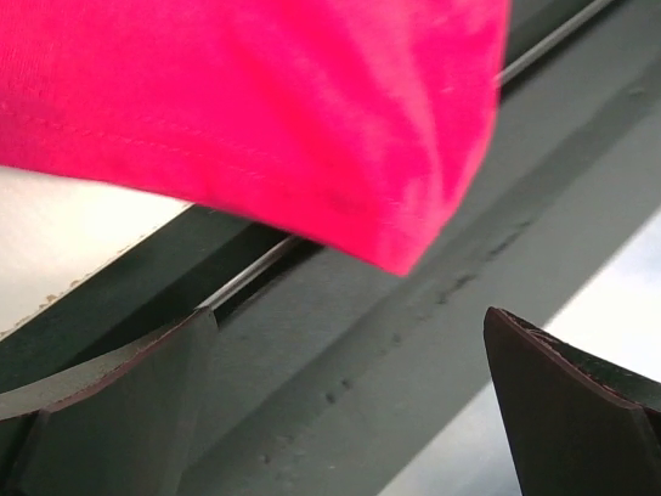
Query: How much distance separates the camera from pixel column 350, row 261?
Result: 0.182 m
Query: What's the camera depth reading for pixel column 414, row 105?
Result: 0.150 m
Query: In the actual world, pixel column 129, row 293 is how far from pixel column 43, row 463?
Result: 0.082 m
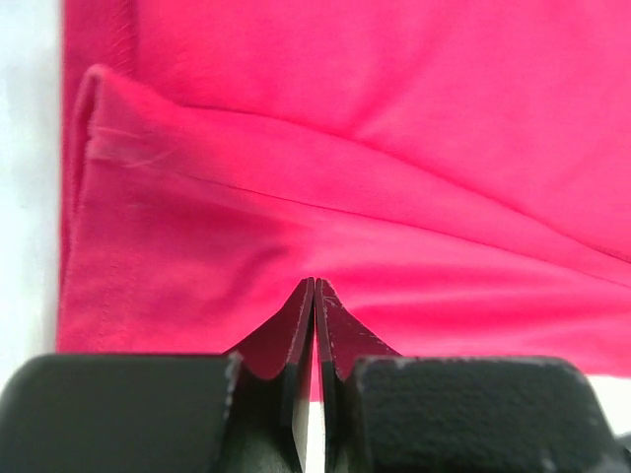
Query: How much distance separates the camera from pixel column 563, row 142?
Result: 0.195 m
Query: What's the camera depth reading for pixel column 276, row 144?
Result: 0.131 m
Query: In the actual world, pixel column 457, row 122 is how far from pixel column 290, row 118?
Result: 0.076 m
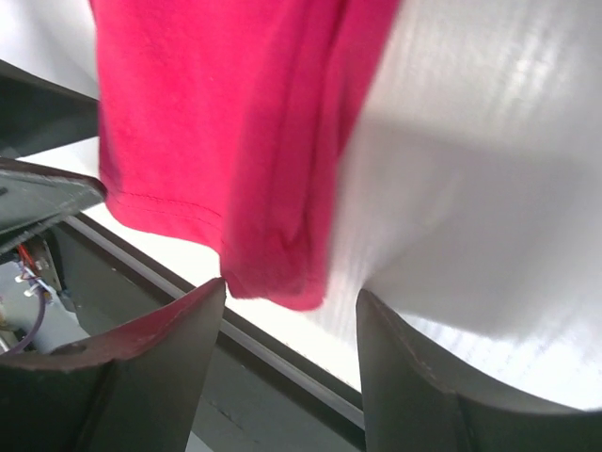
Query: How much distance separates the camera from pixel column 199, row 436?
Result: 0.334 m
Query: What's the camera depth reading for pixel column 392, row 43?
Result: 0.116 m
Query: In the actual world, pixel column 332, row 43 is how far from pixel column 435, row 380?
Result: 0.100 m
